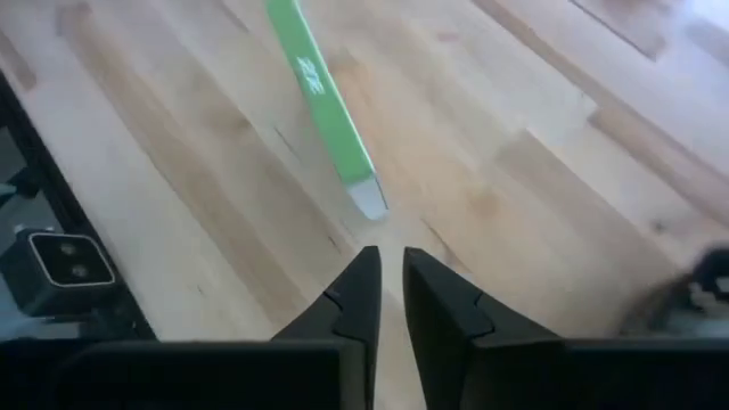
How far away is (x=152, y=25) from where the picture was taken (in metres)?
0.311

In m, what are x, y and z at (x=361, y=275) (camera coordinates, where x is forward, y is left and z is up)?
(0.085, 0.000, -0.016)

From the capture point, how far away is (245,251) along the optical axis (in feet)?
0.826

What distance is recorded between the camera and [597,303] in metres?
0.210

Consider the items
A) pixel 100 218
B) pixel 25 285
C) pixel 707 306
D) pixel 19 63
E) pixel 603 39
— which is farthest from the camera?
pixel 19 63

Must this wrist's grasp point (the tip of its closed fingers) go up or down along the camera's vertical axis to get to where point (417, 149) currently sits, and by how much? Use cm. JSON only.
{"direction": "up", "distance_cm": 5.6}

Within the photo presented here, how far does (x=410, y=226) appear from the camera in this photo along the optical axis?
23.7 cm

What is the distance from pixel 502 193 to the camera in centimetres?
23.2

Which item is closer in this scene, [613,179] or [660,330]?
[660,330]

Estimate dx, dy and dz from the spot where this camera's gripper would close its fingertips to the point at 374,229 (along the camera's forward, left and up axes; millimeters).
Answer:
(131, 4, 3)

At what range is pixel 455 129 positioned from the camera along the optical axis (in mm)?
247

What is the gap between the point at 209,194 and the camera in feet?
0.874

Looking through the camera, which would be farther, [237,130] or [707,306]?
[237,130]

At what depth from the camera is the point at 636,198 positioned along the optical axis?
219 mm

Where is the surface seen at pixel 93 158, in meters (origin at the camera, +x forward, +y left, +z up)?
(0.290, 0.212, 0.037)

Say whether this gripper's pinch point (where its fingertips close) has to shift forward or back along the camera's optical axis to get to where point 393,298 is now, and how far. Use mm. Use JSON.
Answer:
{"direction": "forward", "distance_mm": 119}

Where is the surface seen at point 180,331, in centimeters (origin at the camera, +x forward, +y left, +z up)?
(24.6, 12.1, -8.4)

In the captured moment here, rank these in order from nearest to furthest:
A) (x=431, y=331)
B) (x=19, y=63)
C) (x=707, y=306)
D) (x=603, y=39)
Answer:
(x=431, y=331), (x=707, y=306), (x=603, y=39), (x=19, y=63)

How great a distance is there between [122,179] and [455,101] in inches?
9.93

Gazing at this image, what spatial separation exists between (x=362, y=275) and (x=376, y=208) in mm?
135

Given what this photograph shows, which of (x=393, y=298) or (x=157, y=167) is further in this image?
(x=157, y=167)

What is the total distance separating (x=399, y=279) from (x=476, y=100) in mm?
129

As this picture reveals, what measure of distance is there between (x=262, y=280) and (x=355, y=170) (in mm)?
121

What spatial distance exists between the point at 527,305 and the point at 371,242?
9.9 cm

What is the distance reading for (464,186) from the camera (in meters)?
0.237

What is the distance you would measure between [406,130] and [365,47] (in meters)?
0.073

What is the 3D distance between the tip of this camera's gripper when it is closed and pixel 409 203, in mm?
134
